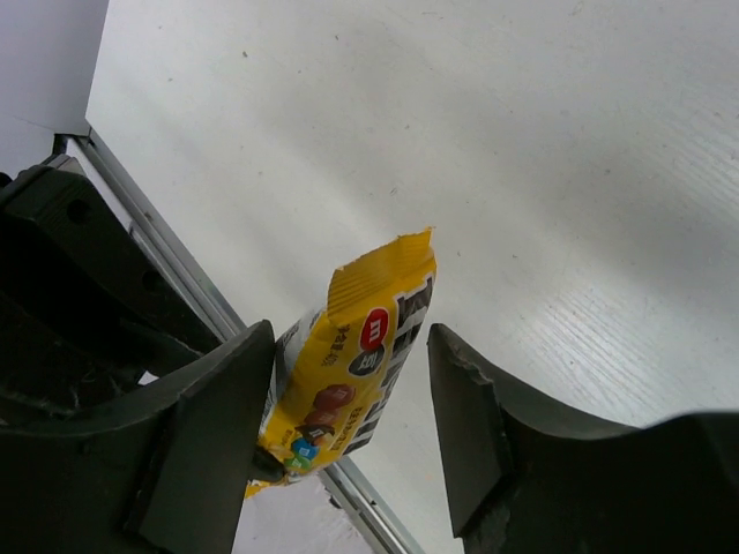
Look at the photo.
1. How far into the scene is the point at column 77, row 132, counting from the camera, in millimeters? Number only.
635
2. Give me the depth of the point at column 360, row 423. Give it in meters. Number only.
0.162
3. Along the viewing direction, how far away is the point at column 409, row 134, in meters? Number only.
0.313
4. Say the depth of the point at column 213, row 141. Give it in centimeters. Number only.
44.1
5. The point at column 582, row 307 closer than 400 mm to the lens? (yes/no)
Yes
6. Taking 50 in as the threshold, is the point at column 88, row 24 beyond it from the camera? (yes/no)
No
